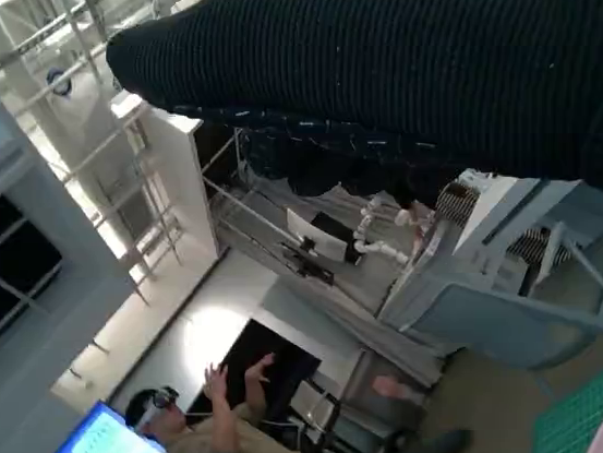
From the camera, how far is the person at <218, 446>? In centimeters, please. Around 148.3 cm
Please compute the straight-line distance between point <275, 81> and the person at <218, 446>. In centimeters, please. Around 163.2 cm
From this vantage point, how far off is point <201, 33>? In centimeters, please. Around 8.0 cm
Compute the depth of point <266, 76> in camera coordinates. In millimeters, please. Around 76 mm
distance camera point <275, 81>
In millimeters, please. Around 75 mm
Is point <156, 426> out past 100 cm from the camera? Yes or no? Yes
